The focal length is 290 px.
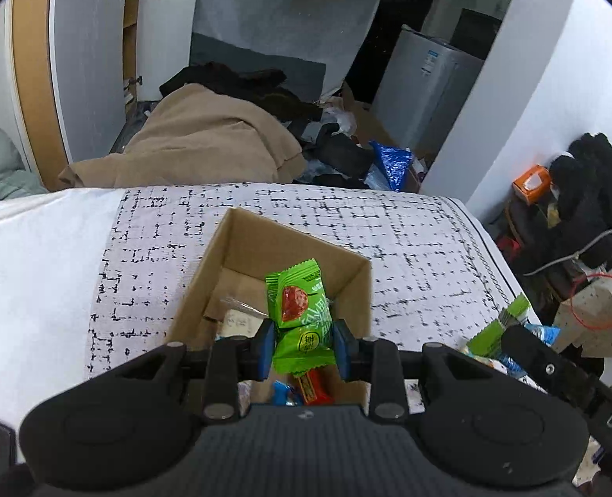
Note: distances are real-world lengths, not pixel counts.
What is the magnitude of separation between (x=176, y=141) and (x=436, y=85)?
112.4cm

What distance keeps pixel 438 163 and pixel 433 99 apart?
1.312 ft

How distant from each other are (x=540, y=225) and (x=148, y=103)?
6.635 ft

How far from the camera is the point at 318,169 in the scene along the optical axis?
134.9 cm

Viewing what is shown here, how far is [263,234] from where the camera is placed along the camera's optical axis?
11.55 inches

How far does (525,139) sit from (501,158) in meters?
0.118

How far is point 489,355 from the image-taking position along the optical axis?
136mm

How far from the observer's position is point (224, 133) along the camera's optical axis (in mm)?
642

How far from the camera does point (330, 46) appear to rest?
1.517m

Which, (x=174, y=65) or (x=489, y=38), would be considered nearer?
(x=489, y=38)

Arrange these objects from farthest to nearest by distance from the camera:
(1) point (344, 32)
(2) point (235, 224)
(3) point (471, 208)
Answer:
1. (1) point (344, 32)
2. (3) point (471, 208)
3. (2) point (235, 224)

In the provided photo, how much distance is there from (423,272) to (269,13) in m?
1.698

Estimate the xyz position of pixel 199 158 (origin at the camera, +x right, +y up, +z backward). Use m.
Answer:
(-0.215, 0.184, -0.545)

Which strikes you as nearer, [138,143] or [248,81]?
[138,143]

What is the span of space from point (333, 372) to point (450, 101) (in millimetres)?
1364

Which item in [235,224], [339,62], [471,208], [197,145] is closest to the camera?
[235,224]

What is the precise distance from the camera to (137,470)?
36mm

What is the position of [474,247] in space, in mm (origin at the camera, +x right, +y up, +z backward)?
(323, 4, -492)

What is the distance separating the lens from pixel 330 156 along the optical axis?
1349mm

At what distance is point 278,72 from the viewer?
1.479m

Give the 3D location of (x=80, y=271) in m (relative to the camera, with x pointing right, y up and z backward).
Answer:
(-0.287, -0.028, -0.288)

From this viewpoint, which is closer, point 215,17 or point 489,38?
point 489,38

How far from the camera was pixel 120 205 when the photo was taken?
37.4 centimetres
